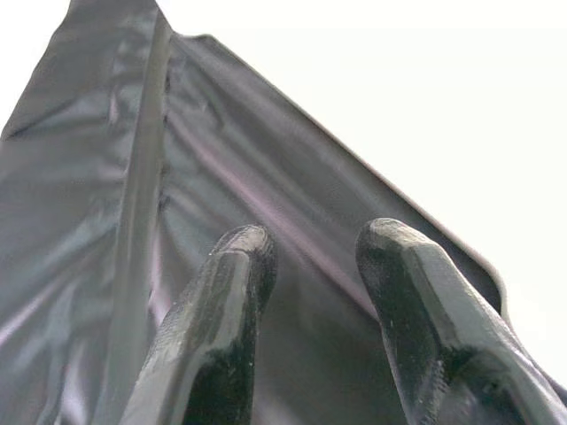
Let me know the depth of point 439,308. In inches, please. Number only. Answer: 2.4
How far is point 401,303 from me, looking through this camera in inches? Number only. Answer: 2.8
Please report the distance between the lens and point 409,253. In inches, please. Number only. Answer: 2.8
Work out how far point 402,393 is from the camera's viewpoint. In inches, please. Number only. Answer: 2.9
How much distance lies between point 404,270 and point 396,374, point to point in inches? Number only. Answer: 0.9
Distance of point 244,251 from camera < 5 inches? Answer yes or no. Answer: yes
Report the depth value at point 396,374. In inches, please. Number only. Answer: 3.0
